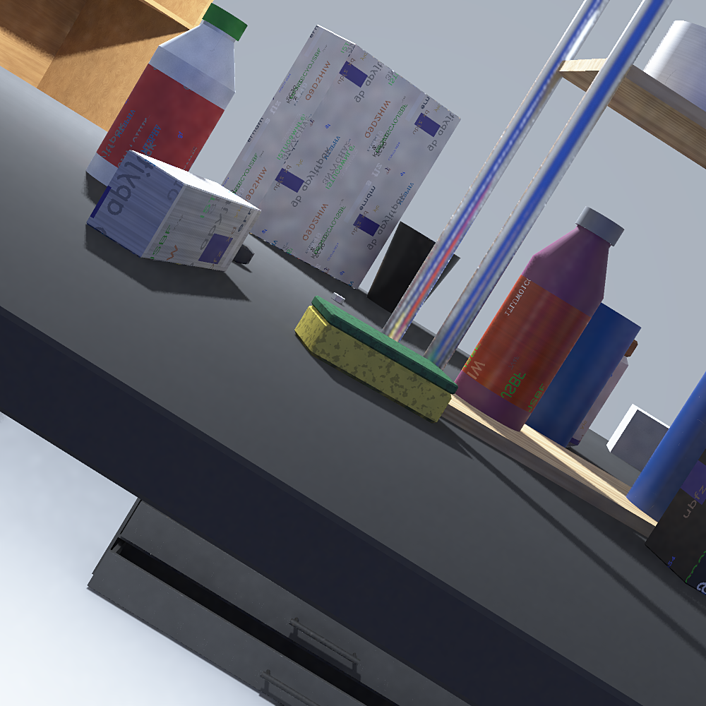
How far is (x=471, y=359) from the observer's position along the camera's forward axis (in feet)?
3.42

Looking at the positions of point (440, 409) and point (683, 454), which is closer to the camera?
point (440, 409)

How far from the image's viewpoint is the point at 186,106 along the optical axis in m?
1.09

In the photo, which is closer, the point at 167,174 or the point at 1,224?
the point at 1,224

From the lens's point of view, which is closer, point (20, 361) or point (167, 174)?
point (20, 361)

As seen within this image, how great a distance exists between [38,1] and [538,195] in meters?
1.86

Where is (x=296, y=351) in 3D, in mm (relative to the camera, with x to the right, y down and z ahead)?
(-30, -1, 847)

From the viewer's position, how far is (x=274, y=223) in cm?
147.2

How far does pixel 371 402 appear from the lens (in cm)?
82.4

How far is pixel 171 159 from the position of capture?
3.610 feet

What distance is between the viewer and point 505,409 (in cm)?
102.7

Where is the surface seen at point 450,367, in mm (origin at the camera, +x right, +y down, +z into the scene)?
(83, 12, 1337)

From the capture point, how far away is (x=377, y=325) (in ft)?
4.32

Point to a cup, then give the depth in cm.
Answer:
(402, 267), 153.5 cm

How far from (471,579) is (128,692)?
6.332 feet

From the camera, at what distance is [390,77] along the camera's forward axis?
4.843 ft

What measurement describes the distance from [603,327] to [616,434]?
0.40 meters

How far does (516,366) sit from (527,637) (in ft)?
1.72
